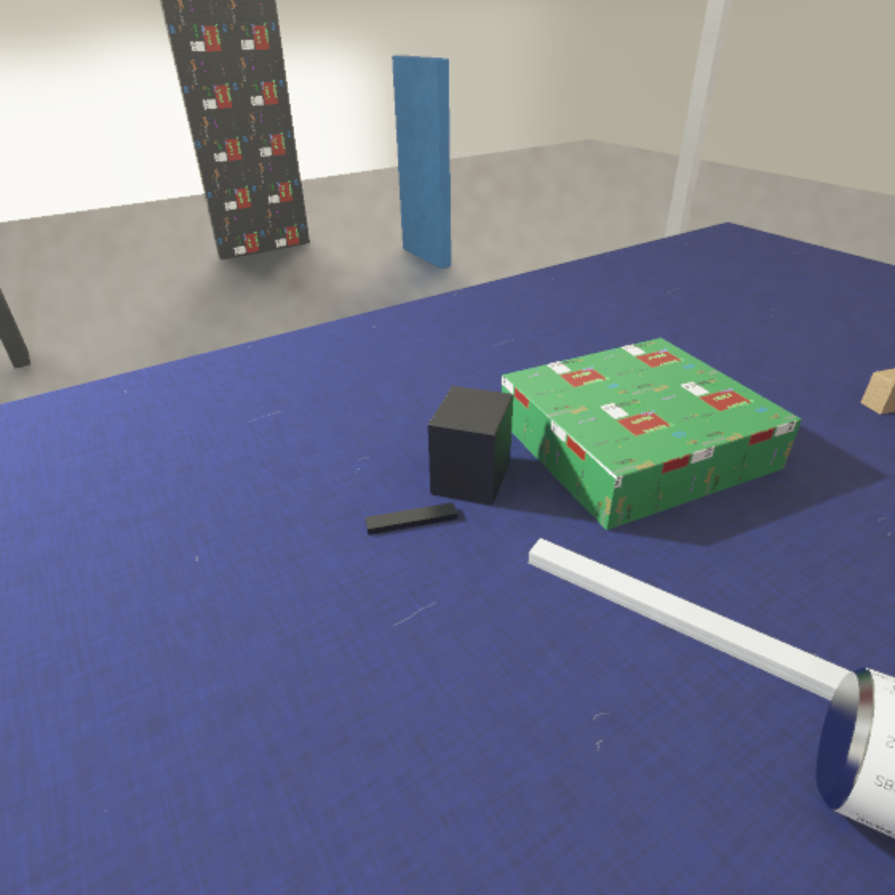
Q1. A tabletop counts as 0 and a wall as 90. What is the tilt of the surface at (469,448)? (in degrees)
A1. 90

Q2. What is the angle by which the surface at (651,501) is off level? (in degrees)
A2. 90

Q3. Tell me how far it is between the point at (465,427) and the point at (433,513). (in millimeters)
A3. 70

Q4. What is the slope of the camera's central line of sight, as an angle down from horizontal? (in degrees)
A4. 35

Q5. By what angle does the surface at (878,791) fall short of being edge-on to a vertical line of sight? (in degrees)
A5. 21

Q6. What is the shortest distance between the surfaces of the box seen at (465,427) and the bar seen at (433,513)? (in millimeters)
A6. 10

